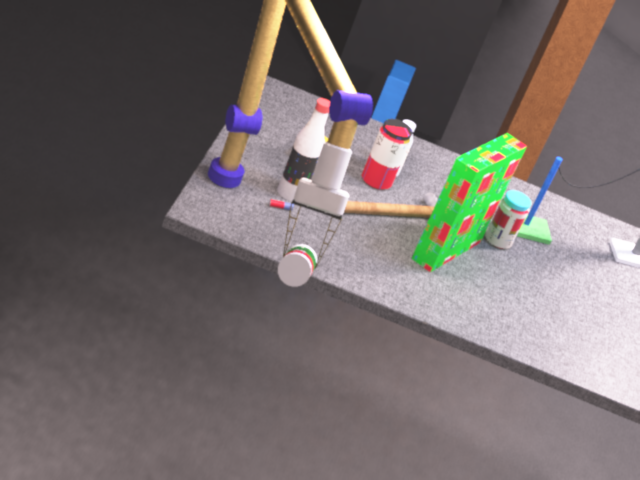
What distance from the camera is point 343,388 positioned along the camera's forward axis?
3.761m

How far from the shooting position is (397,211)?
2951 millimetres

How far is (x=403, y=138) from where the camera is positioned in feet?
9.700

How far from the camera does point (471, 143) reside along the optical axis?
5144 millimetres

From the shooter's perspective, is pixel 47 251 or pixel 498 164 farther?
pixel 47 251

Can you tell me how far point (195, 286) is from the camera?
154.09 inches

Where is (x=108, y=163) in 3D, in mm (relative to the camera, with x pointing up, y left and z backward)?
(239, 661, -4270)

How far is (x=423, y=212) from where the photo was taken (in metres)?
2.979

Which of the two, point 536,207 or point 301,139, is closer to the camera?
point 301,139

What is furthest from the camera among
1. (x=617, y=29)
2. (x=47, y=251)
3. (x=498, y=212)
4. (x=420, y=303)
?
(x=617, y=29)

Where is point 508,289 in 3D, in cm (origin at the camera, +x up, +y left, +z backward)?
(-10.4, -39.7, -287.8)

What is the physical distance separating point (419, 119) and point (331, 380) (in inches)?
61.72

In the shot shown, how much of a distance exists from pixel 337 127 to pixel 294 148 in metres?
0.440

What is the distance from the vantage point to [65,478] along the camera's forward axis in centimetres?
318.1

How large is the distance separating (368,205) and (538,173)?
2.323m

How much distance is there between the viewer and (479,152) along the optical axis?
2758 millimetres

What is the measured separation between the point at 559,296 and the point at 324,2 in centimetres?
306.3

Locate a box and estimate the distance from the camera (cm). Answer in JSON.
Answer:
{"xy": [468, 201], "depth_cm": 275.8}
